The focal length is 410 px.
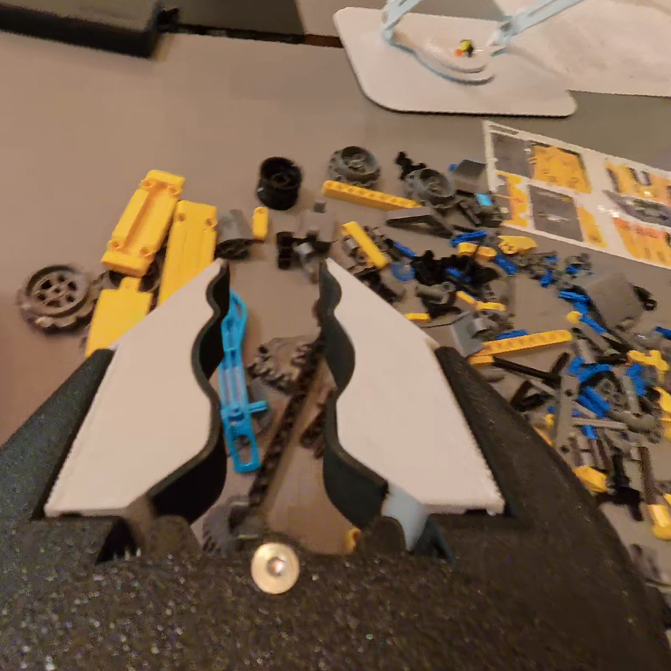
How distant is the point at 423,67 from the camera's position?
0.40 metres

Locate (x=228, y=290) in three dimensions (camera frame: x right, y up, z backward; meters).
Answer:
(-0.037, 0.015, -0.132)

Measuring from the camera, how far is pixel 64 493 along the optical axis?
6.0 cm

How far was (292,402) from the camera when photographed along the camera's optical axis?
0.21 m

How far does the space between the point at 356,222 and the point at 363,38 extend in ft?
0.79

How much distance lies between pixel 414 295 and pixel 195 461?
8.77 inches

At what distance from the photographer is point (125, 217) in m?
0.21

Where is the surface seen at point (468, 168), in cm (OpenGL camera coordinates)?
(9.7, 12.8, -32.2)

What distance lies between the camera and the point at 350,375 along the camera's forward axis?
94mm

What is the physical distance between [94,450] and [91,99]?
31.6cm

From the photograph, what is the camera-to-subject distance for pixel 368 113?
0.35 metres

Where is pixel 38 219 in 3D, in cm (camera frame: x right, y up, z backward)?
(-18.0, 7.0, -22.0)

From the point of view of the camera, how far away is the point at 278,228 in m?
0.27

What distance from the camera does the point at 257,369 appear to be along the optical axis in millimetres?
210

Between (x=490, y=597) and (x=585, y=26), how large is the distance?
2.288 ft

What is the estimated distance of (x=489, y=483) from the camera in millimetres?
72
